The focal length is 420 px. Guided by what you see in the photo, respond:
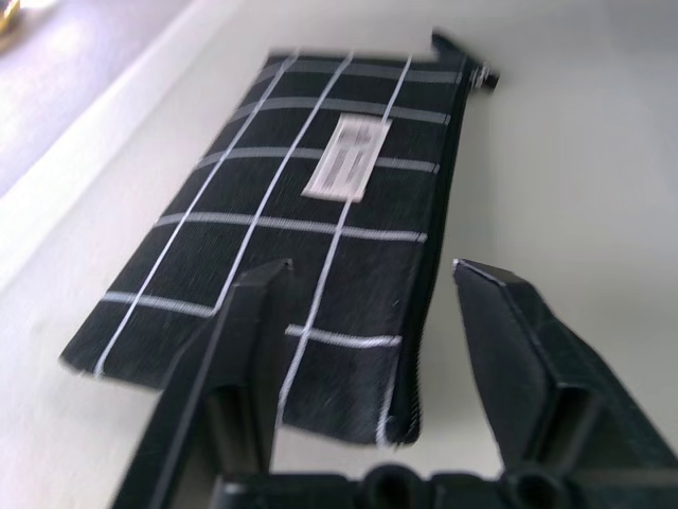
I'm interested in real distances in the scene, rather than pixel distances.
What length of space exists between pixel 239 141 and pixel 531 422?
187mm

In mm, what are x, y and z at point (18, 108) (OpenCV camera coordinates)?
(-239, -109, 307)

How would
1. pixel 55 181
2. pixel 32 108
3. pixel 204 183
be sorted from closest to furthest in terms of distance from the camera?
pixel 204 183 < pixel 55 181 < pixel 32 108

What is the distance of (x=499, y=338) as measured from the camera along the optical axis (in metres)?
0.078

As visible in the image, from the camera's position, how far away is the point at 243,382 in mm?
62

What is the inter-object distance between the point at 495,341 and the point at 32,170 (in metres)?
0.290

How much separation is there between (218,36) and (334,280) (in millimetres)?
302

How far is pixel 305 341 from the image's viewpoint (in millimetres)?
142

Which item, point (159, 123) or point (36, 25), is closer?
point (159, 123)

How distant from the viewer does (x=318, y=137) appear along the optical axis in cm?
20.5

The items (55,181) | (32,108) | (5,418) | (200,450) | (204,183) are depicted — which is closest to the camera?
(200,450)

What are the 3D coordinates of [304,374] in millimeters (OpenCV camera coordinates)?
(-11, 39, 136)

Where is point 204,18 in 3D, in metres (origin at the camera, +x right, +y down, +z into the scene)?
(-0.125, -0.220, 0.386)

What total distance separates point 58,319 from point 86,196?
8.4cm

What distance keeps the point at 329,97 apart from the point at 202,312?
0.135 metres

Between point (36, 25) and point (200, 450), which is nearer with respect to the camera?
point (200, 450)

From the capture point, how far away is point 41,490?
0.457ft

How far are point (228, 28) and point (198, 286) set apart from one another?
0.299 m

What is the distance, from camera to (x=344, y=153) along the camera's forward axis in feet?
0.646

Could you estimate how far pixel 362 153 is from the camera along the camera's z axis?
19.6 centimetres

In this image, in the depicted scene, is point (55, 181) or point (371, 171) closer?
point (371, 171)

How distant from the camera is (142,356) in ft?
0.481

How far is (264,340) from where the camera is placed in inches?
2.73
